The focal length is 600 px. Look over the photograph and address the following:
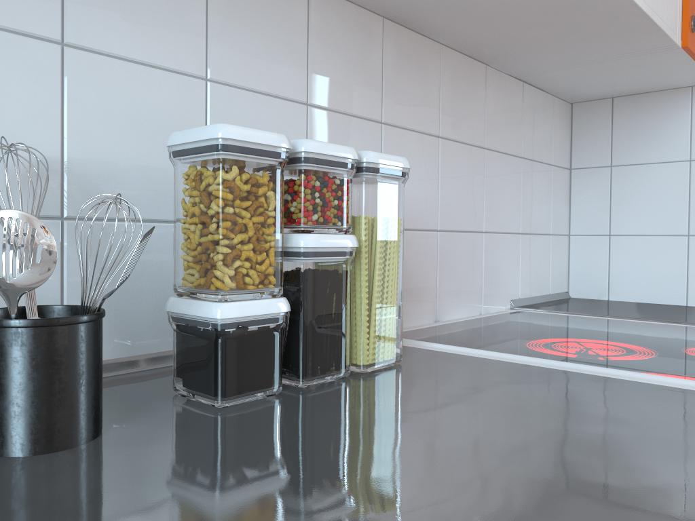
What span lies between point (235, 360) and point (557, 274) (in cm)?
131

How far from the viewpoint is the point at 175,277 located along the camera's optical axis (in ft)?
1.95

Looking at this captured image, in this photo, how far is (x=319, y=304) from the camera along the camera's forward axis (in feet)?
2.11

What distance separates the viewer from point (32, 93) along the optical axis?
621mm

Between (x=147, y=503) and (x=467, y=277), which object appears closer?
(x=147, y=503)

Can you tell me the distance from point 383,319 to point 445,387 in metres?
0.12

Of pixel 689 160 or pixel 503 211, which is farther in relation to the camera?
pixel 689 160

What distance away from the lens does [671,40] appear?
1162 mm

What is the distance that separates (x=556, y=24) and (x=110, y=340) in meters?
0.92

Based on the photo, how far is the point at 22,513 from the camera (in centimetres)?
34

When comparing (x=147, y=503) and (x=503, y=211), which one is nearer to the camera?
(x=147, y=503)

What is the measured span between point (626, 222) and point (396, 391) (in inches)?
48.7

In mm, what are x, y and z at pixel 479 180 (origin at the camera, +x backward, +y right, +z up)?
(-1318, 329, 162)

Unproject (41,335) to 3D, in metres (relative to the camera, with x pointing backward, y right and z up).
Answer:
(-0.43, -0.21, -0.06)

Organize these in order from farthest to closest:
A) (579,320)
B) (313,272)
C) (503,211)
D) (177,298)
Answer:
1. (503,211)
2. (579,320)
3. (313,272)
4. (177,298)

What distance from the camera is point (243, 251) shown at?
22.2 inches

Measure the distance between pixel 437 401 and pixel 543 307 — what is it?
0.94 metres

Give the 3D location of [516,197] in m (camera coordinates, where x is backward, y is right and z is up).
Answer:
(-1.46, 0.45, 0.14)

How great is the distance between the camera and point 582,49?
4.02ft

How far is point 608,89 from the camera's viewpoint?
1.54m

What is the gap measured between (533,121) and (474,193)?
36cm

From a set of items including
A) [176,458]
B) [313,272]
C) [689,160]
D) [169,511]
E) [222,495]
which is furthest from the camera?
[689,160]

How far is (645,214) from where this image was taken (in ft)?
5.14
